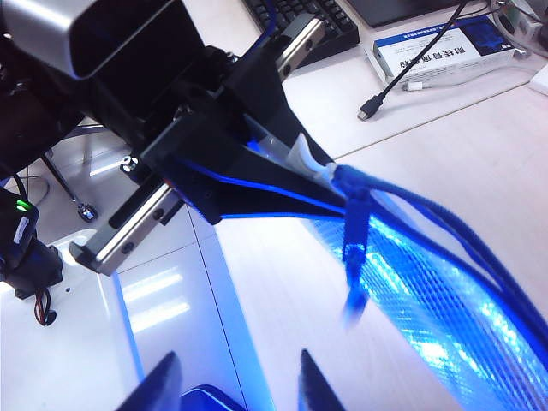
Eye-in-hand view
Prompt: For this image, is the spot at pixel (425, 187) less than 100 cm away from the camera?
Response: yes

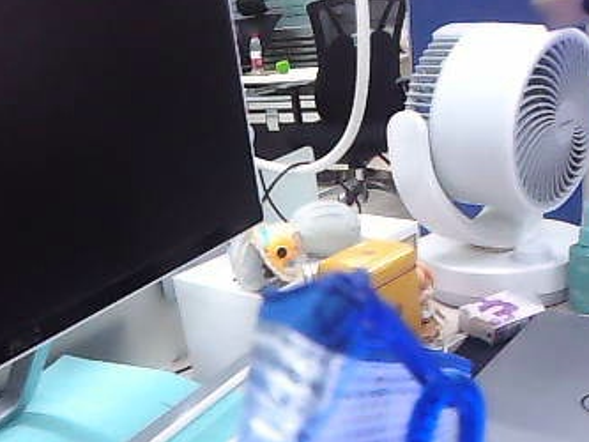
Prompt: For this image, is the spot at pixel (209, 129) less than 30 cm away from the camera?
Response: no

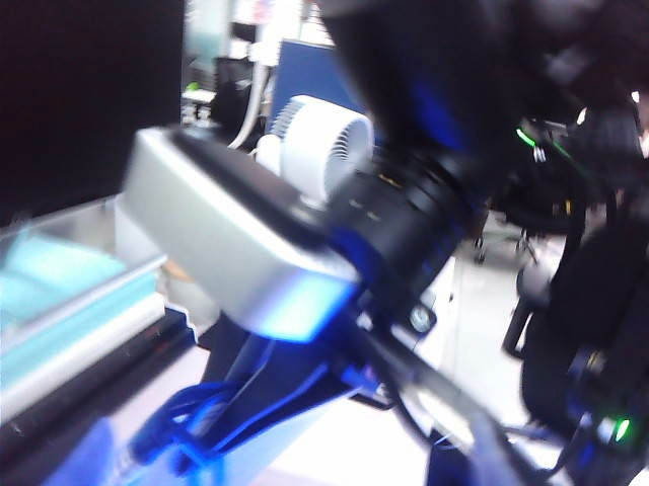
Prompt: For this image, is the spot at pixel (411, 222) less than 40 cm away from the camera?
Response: yes

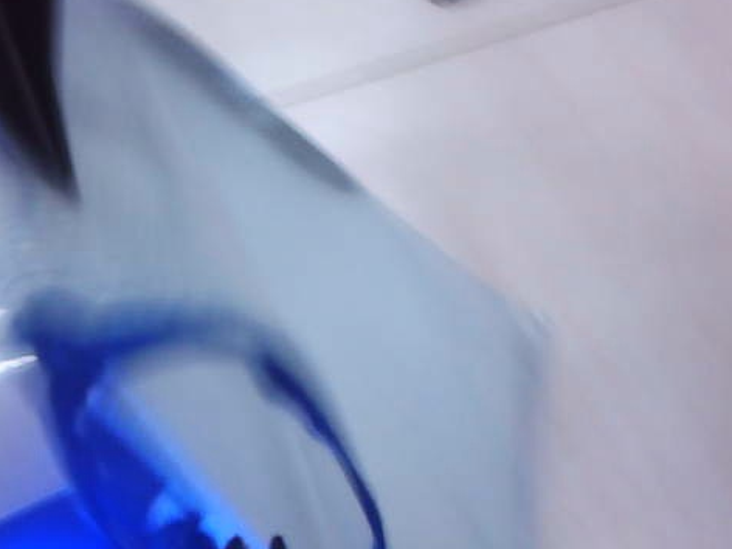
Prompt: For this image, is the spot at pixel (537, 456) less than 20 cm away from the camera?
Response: no

